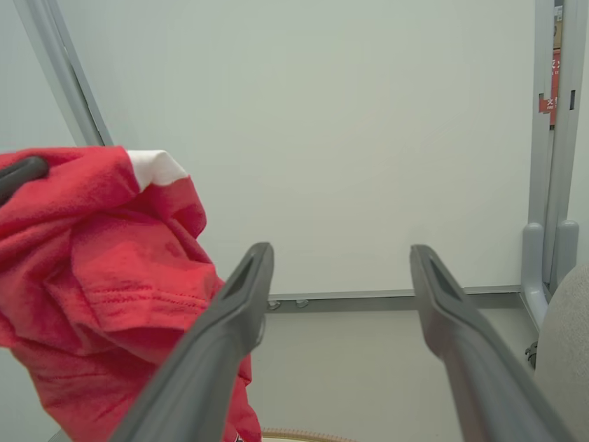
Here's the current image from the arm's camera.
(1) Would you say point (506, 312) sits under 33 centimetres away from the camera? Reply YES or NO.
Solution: NO
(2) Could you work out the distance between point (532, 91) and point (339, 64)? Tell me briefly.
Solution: 36.4 centimetres or so.
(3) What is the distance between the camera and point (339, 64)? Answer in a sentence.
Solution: It's roughly 67.0 centimetres from the lens.
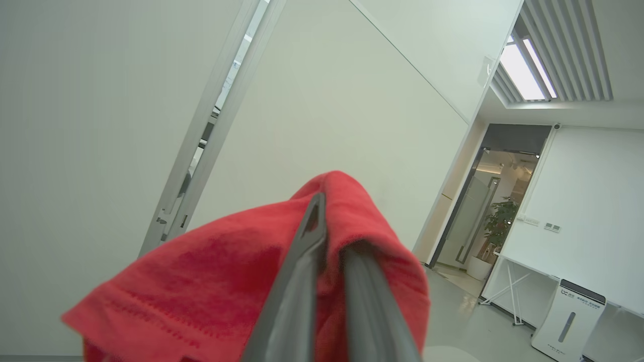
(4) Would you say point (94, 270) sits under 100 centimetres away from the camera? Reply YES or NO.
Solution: YES
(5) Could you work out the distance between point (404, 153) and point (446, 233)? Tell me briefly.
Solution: 342.7 centimetres or so.
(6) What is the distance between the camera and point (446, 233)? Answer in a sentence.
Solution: It's roughly 383.9 centimetres from the lens.
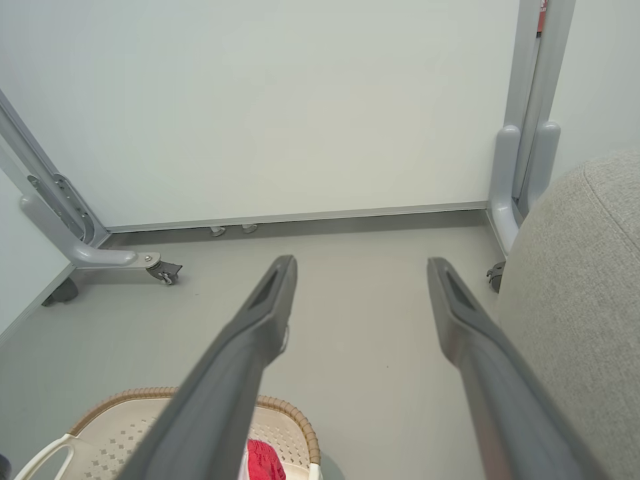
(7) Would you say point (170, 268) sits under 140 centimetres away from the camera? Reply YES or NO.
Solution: YES
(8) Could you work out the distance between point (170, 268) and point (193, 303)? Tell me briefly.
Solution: 9.6 centimetres or so.
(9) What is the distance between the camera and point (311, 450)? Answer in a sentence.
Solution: It's roughly 30.1 centimetres from the lens.
